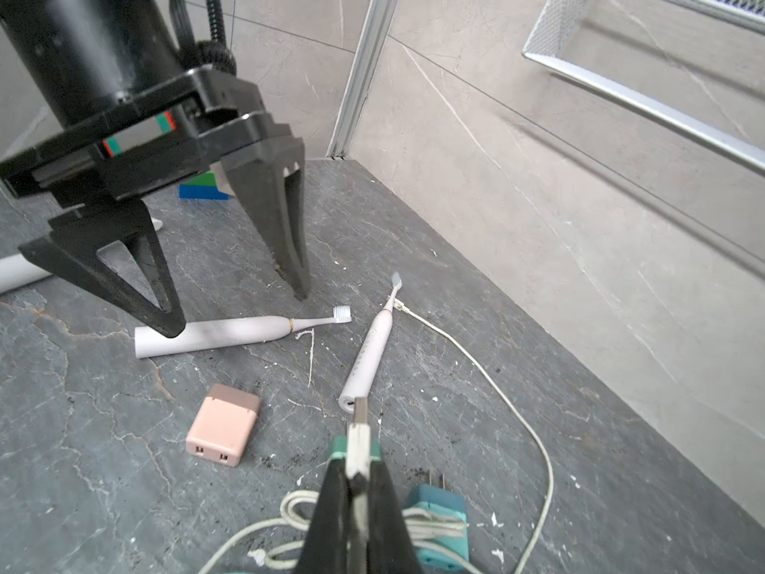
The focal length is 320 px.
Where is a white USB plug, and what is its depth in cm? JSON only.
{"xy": [359, 440], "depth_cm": 8.8}
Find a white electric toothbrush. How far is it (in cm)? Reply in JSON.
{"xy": [223, 334], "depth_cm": 29.4}
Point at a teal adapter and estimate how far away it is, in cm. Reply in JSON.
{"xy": [438, 506], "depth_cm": 25.5}
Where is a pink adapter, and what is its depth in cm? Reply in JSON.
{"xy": [223, 431], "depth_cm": 23.6}
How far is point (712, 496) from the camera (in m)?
0.41
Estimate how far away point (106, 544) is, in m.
0.20
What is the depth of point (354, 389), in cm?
30.5
